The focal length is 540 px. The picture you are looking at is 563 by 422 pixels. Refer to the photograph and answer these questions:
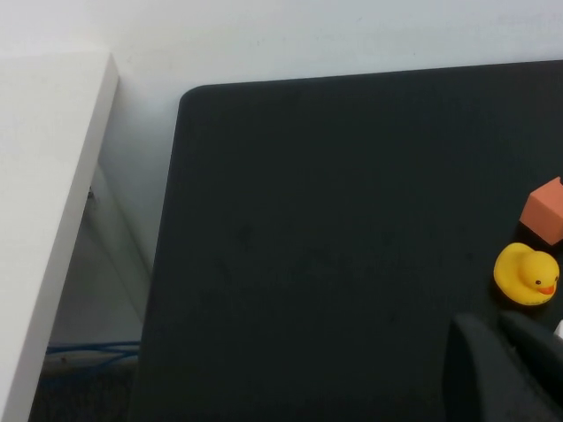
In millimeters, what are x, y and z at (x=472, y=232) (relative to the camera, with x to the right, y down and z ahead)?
(186, 21, 528)

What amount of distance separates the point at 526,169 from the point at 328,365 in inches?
12.47

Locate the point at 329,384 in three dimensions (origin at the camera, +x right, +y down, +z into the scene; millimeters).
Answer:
(38, 138, 429)

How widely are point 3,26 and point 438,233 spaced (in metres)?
0.588

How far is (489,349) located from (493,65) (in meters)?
0.705

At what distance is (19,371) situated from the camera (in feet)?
1.312

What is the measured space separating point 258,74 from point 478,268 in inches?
15.83

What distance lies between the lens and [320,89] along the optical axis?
2.331ft

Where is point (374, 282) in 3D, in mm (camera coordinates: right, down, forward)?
(86, 66, 493)

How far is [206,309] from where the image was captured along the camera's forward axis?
19.12 inches

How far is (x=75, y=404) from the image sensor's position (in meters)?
1.423

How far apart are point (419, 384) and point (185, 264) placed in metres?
0.239

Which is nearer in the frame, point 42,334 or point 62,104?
point 42,334

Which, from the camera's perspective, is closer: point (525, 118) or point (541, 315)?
point (541, 315)

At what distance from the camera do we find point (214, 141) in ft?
2.136

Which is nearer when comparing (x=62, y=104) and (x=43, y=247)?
(x=43, y=247)

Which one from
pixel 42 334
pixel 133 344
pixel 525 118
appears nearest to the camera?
pixel 42 334

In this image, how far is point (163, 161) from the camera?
2.815 ft

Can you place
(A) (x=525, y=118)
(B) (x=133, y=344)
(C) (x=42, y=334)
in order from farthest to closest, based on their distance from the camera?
(B) (x=133, y=344) → (A) (x=525, y=118) → (C) (x=42, y=334)

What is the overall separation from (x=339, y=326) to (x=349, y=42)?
40.1cm

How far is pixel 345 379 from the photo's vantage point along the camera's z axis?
0.431 meters

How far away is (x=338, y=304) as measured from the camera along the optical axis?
48.0 cm

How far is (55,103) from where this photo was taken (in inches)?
25.39
